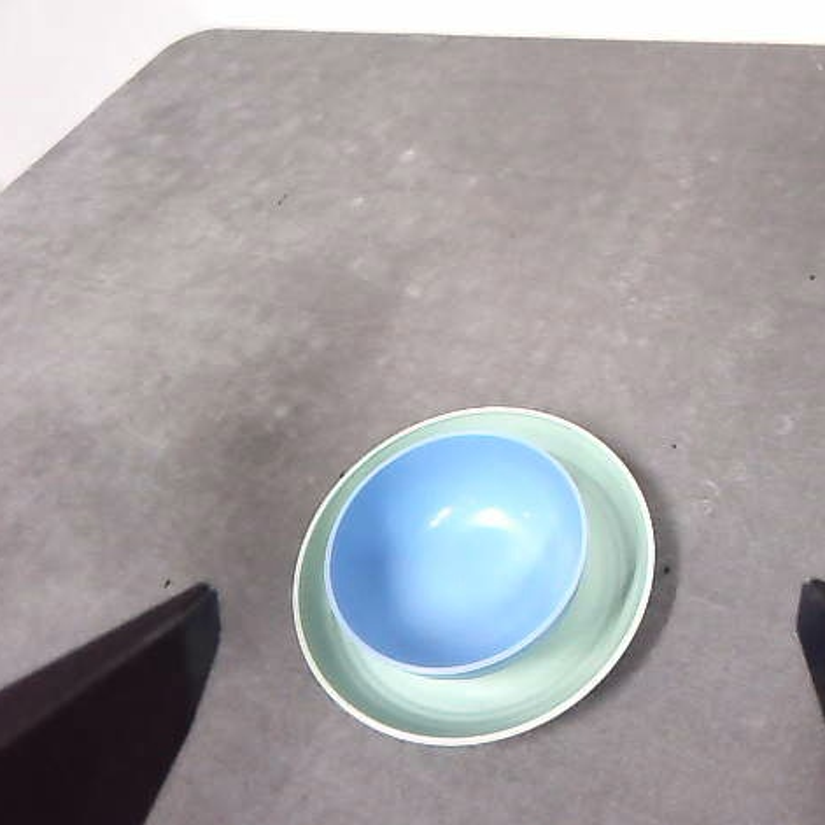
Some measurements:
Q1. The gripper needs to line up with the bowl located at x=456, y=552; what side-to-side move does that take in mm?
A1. 30 mm to the left.

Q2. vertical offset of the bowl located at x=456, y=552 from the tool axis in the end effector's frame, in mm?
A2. 166 mm down.

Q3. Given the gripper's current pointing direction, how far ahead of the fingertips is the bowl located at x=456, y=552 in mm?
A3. 294 mm.

